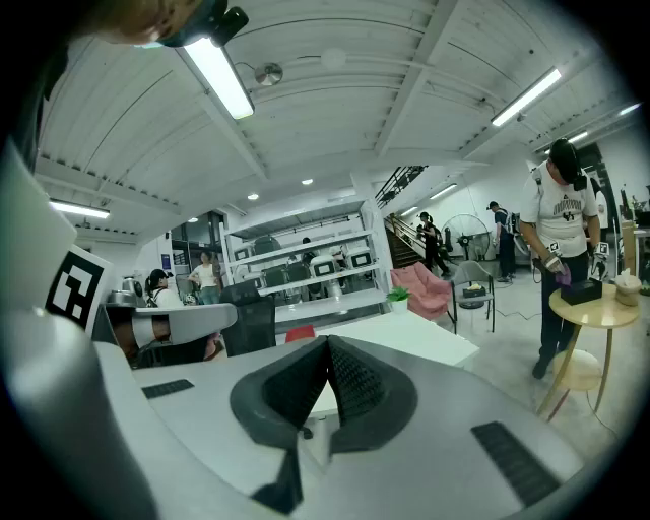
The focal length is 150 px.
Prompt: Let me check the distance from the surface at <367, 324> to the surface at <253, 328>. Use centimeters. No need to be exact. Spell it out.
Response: Eighty-three centimetres.

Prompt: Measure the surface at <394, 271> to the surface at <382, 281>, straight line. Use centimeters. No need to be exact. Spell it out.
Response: Twenty-four centimetres.

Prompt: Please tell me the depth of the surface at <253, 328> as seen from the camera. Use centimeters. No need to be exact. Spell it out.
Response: One hundred five centimetres.

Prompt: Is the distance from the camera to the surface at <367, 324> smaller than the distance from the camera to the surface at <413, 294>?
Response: Yes.

